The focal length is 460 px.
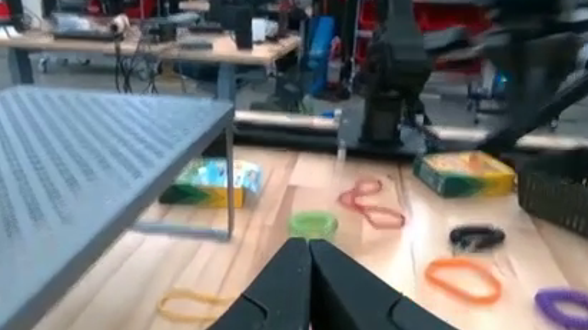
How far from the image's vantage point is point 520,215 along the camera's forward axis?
0.535 meters

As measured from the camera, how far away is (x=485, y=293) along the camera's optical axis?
1.300 feet

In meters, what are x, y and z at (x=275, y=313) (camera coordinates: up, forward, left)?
(-0.022, 0.068, 0.003)

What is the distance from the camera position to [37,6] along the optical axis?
7.757 ft

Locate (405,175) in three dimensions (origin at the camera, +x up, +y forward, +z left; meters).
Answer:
(-0.014, 0.625, -0.147)

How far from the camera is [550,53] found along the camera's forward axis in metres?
0.393

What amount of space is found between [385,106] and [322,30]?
3.032 meters

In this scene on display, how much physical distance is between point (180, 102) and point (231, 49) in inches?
63.18

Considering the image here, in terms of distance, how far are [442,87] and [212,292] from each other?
12.157ft

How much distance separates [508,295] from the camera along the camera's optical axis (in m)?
0.397

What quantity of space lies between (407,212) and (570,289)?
0.566 feet

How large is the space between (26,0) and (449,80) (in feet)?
9.791

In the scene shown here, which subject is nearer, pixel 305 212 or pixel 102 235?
pixel 102 235

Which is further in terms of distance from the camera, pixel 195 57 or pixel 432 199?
pixel 195 57

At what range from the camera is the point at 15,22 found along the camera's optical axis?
224.4 centimetres

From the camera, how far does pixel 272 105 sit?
249.9 centimetres

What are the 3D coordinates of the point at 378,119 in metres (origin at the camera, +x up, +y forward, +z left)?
(0.064, 0.663, -0.117)

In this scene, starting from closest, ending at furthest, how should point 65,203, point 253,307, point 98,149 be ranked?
point 253,307 < point 65,203 < point 98,149

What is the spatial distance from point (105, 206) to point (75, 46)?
198.6 centimetres

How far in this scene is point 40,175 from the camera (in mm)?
249

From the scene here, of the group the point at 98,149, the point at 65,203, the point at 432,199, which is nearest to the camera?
the point at 65,203

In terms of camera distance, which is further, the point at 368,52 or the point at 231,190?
the point at 368,52

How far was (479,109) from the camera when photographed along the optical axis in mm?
3655
